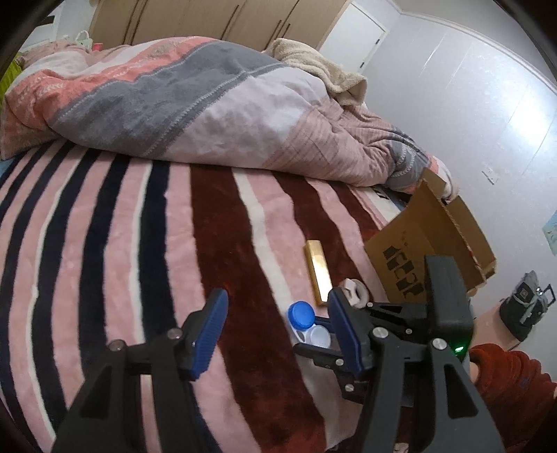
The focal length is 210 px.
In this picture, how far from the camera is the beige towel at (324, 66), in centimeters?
Roughly 57.0cm from the viewpoint.
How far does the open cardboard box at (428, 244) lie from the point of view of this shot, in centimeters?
Depth: 24.3cm.
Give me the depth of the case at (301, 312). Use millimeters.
Estimated at 207mm.
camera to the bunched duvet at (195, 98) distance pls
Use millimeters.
About 276mm.
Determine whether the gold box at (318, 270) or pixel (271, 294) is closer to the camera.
The nearer one is pixel (271, 294).
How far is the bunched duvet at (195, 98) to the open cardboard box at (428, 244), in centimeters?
It's about 41.8cm.
